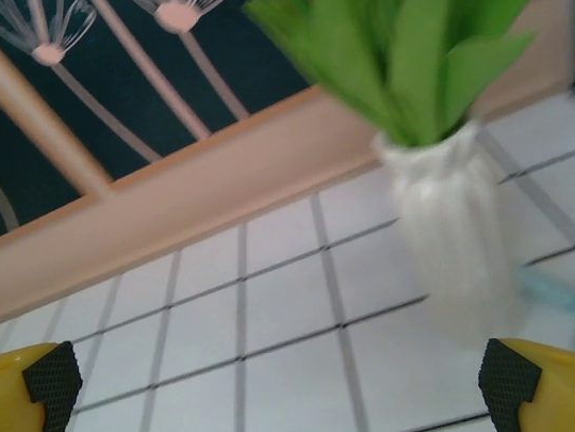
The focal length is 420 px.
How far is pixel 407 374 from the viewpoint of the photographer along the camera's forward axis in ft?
1.038

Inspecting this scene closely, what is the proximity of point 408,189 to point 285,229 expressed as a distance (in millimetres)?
287

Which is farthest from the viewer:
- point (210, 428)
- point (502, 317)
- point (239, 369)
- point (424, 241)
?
point (239, 369)

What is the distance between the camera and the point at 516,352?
0.272ft

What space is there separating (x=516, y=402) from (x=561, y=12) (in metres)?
0.502

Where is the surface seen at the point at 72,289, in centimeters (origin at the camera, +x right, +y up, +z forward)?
(-32.0, -11.0, 61.3)

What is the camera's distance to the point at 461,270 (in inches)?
9.57

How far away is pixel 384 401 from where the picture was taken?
310 millimetres

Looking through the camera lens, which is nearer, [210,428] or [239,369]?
[210,428]

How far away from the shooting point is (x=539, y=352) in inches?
3.23

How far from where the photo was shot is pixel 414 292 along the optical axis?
1.198 ft

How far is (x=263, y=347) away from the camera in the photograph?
0.391 metres

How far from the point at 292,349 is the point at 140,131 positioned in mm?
313

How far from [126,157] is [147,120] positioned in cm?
6.1

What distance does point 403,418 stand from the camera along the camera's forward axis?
0.296 meters

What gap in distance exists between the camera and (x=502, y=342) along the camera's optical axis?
0.088 m

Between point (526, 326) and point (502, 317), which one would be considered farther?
point (526, 326)

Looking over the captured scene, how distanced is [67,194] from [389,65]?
50.6 centimetres

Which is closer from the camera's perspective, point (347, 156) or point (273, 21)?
point (273, 21)

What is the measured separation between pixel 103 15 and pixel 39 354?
0.438m

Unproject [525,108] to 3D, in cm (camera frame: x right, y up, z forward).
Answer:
(26.4, 11.9, 47.3)

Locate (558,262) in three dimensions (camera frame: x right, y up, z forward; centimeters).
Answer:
(20.7, -3.6, 33.0)

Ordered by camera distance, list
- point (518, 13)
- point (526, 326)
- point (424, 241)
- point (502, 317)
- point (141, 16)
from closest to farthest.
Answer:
1. point (518, 13)
2. point (424, 241)
3. point (502, 317)
4. point (526, 326)
5. point (141, 16)
